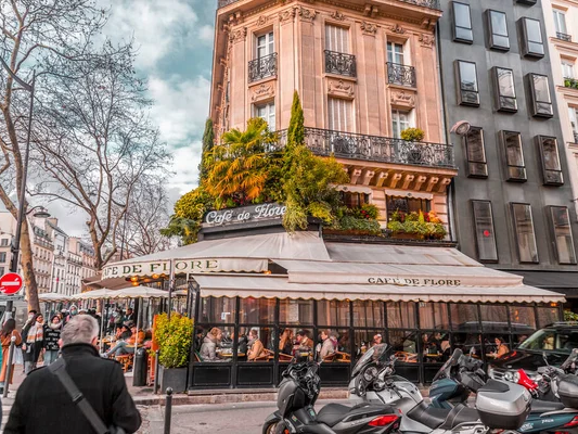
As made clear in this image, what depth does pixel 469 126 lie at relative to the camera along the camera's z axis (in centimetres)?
1590

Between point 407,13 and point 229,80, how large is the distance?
25.1 feet

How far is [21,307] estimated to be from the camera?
18.6 m

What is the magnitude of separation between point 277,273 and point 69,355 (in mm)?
9111

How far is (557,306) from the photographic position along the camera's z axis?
1255cm

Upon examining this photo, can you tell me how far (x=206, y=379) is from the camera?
9.20 metres

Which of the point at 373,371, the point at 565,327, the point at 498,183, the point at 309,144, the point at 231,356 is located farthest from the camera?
the point at 498,183

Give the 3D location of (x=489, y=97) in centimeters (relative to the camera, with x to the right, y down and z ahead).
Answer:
(837, -500, 1737)

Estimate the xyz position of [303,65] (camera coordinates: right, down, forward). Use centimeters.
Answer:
(50, -538, 1461)

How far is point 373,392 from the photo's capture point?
5.22m

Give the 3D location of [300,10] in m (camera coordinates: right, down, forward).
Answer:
(0.43, -7.62, 15.13)

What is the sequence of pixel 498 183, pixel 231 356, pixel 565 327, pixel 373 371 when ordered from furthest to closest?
pixel 498 183 > pixel 231 356 > pixel 565 327 > pixel 373 371

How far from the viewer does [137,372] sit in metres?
10.1

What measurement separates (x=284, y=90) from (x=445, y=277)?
8.31 meters

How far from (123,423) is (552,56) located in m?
23.0

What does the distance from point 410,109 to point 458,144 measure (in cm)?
235

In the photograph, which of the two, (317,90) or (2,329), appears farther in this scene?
(317,90)

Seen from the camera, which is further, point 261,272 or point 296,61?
point 296,61

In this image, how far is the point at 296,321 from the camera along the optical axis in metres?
10.5

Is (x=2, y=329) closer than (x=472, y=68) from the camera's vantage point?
Yes

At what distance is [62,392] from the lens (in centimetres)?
231

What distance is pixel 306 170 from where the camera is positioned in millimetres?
12559

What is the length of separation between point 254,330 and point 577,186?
15.9 metres
